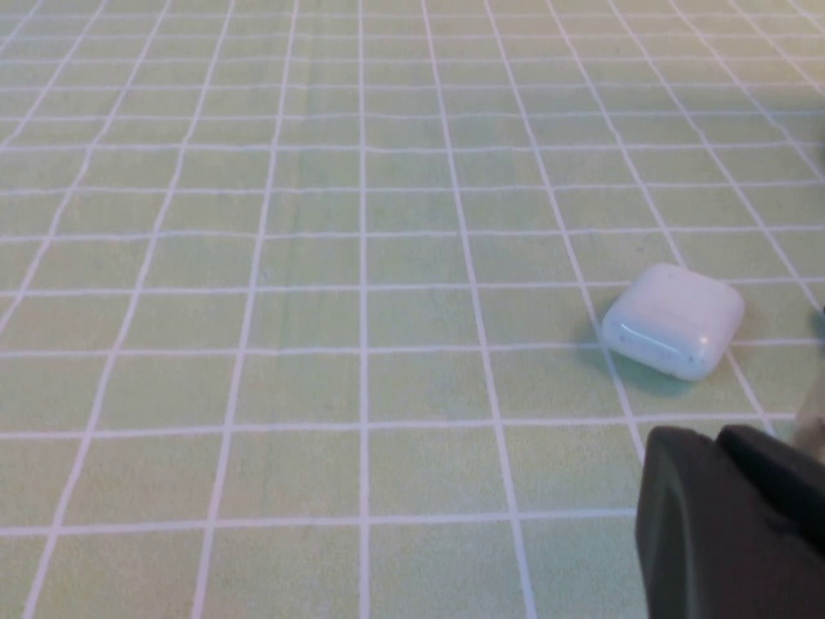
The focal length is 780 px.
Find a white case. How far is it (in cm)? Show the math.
Location: (673, 321)
Edges: (620, 296), (729, 342)
Size in the image = √((729 − 620)² + (342 − 296)²) = 118 px
Actual size ≈ 4.3 cm
Distance from the camera = focal length × actual size ÷ size in the image = 780 × 4.3 ÷ 118 = 28.4 cm
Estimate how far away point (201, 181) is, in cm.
39.9
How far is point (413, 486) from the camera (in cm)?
26.0
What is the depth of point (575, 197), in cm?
39.2
